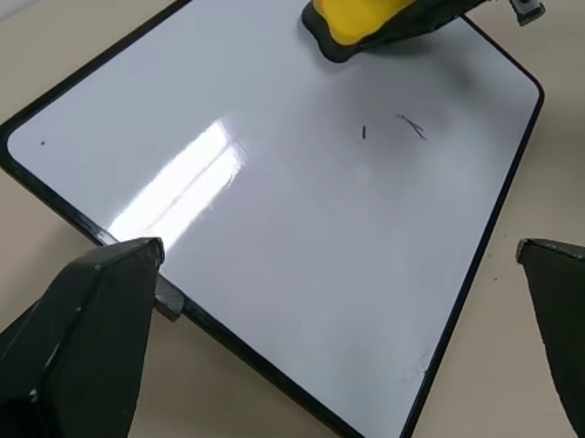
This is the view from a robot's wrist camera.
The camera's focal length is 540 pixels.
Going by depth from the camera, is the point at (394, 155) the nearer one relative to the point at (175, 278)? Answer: no
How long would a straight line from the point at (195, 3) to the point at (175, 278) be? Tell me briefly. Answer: Roughly 5.4 in in a straight line.
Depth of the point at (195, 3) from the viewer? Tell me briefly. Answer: About 10.2 in from the camera.
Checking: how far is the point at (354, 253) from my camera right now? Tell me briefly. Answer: It's about 9.7 in away.
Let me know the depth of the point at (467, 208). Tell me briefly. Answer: The point at (467, 208) sits about 11.3 in away.
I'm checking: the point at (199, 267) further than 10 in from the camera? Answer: no
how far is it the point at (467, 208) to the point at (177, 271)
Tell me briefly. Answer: It's about 6.4 in.
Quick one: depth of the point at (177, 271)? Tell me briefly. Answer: Approximately 8.2 in.
